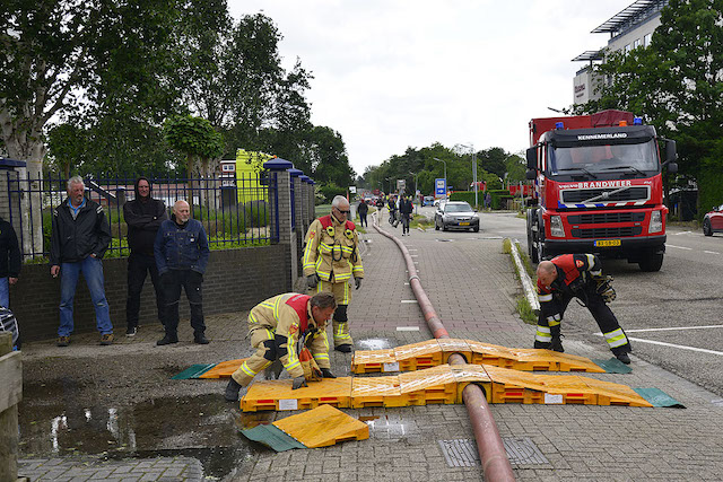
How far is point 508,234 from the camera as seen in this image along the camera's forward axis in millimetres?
27891

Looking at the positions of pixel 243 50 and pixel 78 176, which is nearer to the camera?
pixel 78 176

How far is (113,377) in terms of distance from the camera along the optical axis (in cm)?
637

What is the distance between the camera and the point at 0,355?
3.10 metres

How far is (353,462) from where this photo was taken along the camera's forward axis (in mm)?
4223

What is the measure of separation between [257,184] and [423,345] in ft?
15.7

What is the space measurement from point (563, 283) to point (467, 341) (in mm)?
1225

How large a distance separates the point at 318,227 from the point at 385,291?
4.96m

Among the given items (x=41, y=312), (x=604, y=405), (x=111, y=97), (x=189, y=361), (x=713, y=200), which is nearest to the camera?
(x=604, y=405)

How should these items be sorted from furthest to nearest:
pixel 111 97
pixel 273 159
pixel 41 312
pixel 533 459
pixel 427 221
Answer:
pixel 427 221 > pixel 111 97 > pixel 273 159 > pixel 41 312 > pixel 533 459

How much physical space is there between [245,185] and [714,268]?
1032 cm

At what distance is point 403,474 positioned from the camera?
3998mm

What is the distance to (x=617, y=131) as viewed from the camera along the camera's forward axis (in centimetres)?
1284

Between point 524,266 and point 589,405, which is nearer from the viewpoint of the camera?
point 589,405

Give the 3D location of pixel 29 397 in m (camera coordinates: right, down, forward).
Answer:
(-3.02, 1.43, 5.74)

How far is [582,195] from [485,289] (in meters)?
2.80

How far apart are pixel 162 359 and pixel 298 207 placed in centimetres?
770

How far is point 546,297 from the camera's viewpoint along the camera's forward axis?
22.1 ft

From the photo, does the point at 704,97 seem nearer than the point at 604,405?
No

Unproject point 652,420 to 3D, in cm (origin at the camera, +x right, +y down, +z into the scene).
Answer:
(228, 141, 495)

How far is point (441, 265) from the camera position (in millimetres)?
15719

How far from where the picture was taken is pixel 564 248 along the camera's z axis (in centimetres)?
1285

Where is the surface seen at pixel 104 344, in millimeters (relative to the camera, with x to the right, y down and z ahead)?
(-3195, 1292, 7844)
